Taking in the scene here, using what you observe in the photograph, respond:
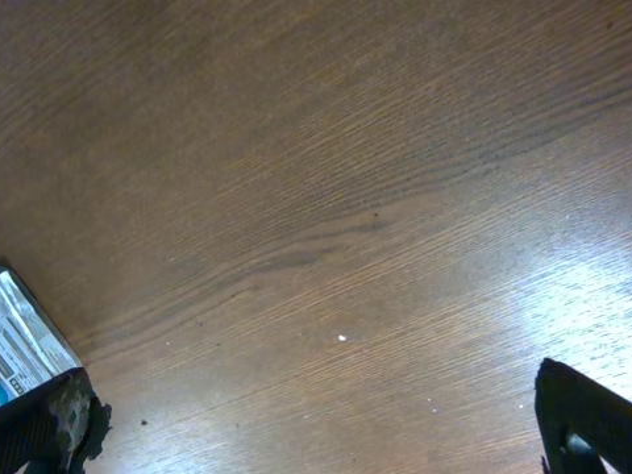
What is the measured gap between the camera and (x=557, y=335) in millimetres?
288

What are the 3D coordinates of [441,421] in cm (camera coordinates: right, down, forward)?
(9.1, 13.5, 31.4)

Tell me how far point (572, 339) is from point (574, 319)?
0.014 m

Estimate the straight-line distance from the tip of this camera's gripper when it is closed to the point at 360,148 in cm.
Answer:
19.7

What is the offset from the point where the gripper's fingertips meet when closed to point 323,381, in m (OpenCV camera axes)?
(0.009, 0.072, 0.220)

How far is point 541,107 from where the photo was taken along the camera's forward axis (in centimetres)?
25.2

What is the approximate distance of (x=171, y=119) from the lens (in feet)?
0.897

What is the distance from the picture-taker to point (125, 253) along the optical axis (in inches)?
11.91

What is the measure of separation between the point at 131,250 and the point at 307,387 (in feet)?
0.536

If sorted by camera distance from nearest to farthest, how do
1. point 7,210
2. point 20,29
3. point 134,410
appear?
point 20,29 → point 7,210 → point 134,410

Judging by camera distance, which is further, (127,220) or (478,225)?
(127,220)

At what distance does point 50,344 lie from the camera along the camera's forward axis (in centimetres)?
31.8

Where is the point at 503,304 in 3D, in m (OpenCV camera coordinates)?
(0.123, 0.045, 0.286)

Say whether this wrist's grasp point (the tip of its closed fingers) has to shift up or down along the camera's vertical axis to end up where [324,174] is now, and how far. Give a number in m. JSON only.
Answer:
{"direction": "up", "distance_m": 0.075}

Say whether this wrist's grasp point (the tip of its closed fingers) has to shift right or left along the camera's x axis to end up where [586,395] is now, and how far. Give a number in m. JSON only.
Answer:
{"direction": "right", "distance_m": 0.052}

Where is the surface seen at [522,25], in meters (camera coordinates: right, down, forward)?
(0.115, -0.118, 0.241)

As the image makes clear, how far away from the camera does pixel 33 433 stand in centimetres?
6.8

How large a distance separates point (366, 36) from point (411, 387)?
0.236 m

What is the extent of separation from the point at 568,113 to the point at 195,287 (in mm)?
262

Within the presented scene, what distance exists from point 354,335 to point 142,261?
16.1 cm

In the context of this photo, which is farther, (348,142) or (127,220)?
(127,220)

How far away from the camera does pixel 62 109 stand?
0.914 feet

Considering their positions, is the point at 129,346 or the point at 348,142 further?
the point at 129,346

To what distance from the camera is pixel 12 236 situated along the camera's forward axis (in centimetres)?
30.8

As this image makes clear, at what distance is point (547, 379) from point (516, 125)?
0.206 m

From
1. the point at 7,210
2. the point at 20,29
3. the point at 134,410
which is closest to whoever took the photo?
the point at 20,29

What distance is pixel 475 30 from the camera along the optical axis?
0.801 feet
